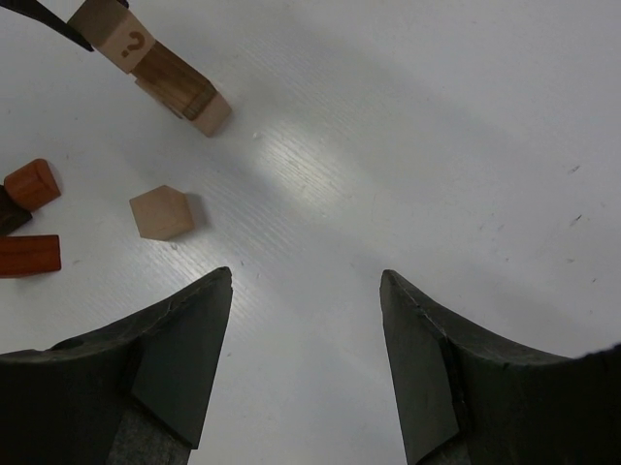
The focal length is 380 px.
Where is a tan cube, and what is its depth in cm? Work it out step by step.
Pixel: (162, 215)
Edges: (136, 222), (187, 205)
Apparent size = √((187 − 136)² + (222 − 205)²) = 54 px
Actual size ≈ 3.7 cm
Distance from the camera = focal length × actual size / apparent size = 380 × 3.7 / 54 = 26.0 cm
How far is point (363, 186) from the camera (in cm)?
28.6
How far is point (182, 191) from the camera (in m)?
0.301
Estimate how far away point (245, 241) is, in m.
0.291
